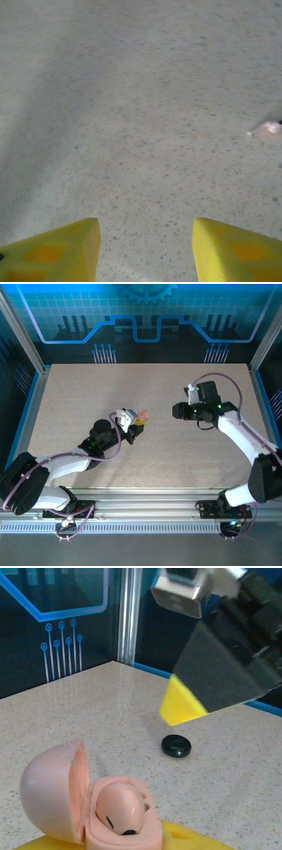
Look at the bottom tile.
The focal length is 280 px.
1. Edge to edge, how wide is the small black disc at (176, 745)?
4.7 centimeters
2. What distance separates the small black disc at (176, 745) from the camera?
44.0 centimeters
